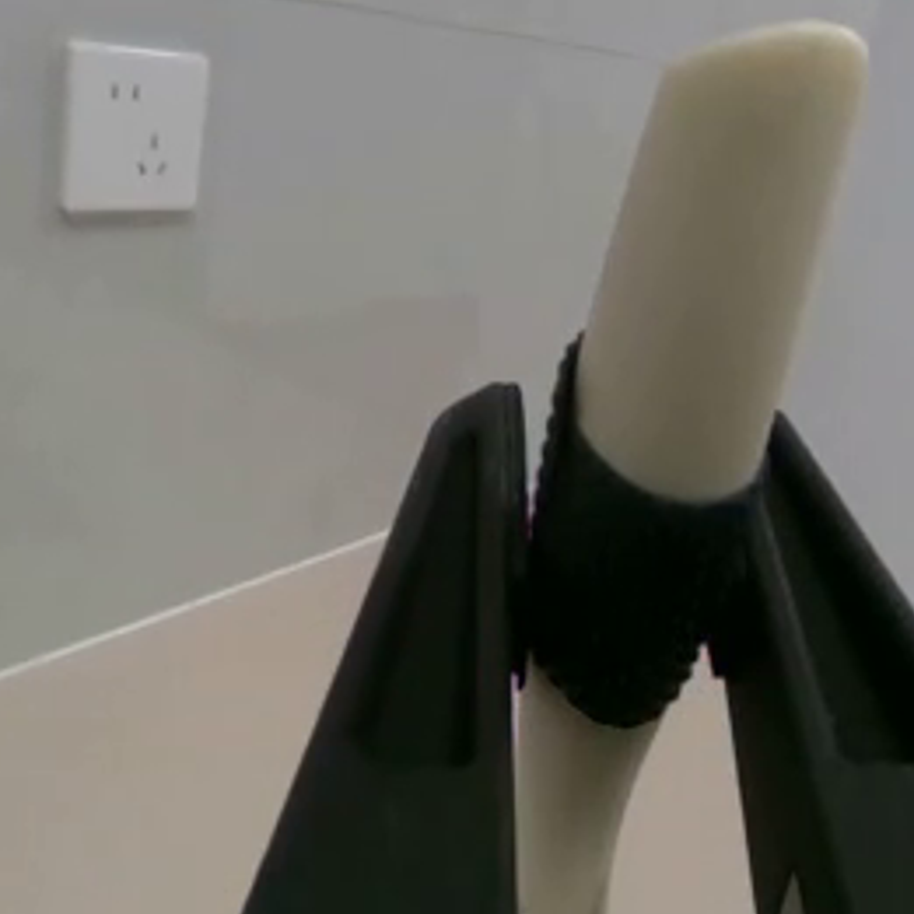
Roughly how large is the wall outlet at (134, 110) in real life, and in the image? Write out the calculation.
True size ~ 8.5 cm
Edges: (129, 211), (138, 51)
Size in the image = sqrt((138 - 129)**2 + (211 - 51)**2) = 160 px
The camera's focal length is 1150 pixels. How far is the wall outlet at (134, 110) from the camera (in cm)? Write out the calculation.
Distance from the camera = focal length * true size / size in the image = 1150 * 8.5 / 160 = 61.1 cm
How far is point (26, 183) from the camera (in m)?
0.576
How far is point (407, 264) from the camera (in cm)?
86.9
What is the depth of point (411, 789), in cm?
7.7
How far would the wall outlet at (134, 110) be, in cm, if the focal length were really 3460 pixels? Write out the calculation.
Distance from the camera = focal length * true size / size in the image = 3460 * 8.5 / 160 = 183.8 cm
